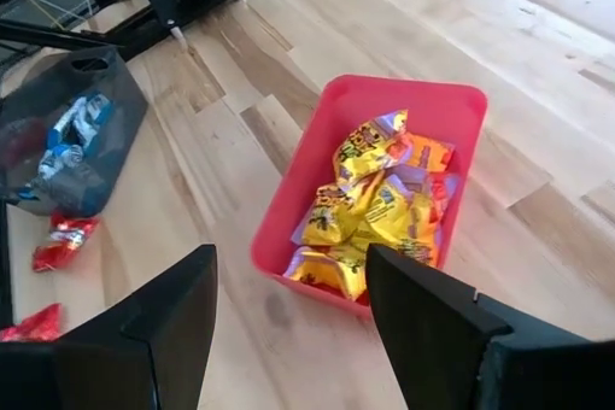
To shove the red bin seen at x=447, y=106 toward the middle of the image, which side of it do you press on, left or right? right
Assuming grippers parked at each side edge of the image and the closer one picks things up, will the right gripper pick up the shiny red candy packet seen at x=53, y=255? no
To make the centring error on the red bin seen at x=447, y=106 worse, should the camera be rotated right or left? left
